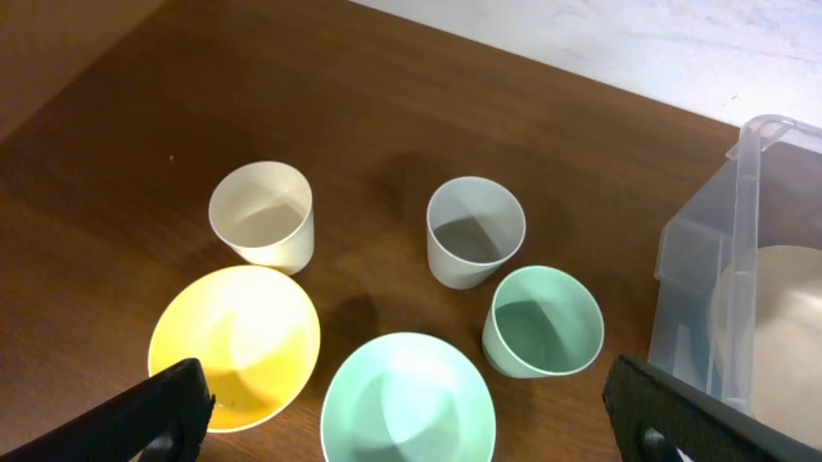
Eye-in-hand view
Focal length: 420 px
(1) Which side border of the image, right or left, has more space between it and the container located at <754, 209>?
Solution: left
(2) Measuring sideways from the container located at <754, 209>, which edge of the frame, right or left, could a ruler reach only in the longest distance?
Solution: left
